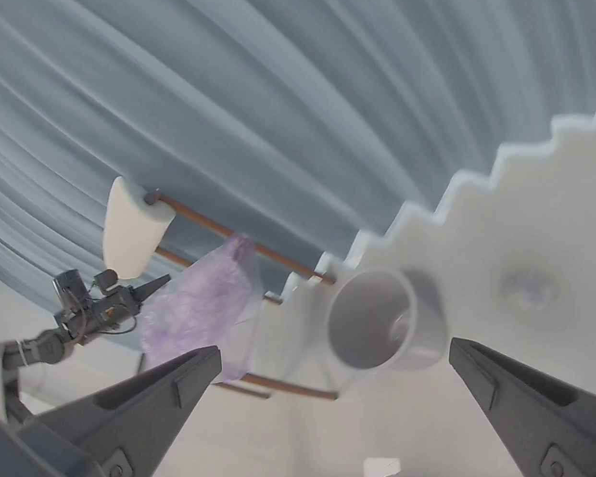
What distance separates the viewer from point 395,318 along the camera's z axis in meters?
0.648

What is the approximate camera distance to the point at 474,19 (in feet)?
1.030

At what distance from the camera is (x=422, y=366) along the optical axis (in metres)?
0.503

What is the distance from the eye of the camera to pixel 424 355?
0.463 meters

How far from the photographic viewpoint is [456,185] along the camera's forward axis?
0.671 m

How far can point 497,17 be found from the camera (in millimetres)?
291

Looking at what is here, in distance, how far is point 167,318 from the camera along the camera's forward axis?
602 millimetres

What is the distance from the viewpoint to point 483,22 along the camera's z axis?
0.311 meters
